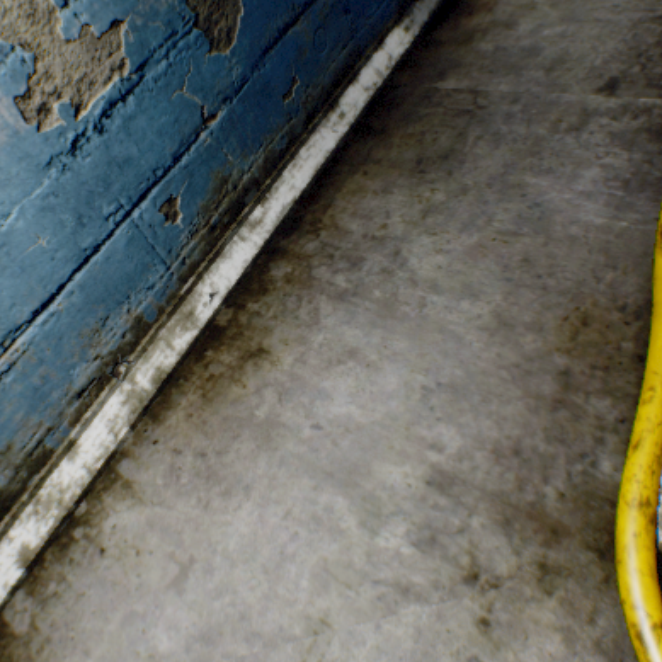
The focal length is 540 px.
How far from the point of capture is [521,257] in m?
2.07

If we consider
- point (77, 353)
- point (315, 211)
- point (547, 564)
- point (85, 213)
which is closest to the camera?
point (547, 564)

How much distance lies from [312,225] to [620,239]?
3.79 ft

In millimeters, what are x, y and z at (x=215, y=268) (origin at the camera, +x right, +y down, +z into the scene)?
(-502, -274, 2268)

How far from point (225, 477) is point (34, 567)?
75cm

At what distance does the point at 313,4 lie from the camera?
7.52 ft

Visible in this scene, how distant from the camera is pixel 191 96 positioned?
188 centimetres

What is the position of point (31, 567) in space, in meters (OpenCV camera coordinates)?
(-1.05, 0.81, 1.88)

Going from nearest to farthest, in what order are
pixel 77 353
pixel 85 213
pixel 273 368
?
1. pixel 85 213
2. pixel 77 353
3. pixel 273 368

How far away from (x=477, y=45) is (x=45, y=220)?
2.37 metres

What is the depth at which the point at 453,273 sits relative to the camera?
2102 mm

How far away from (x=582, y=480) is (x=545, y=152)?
1.32 m

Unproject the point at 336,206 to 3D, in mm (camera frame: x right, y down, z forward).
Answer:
(14, -572, 2451)

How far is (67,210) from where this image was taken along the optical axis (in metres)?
1.62

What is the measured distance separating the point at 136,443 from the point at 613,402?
62.3 inches

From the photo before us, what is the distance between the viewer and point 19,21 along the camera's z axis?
1.29 m

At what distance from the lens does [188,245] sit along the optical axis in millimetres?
2128

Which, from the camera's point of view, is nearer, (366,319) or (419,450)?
(419,450)

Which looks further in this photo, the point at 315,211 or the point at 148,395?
the point at 315,211

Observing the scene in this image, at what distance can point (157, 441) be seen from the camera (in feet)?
6.67

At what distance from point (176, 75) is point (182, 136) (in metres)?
0.22

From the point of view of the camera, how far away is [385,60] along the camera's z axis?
2.83m

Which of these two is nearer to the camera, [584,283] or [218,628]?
[218,628]
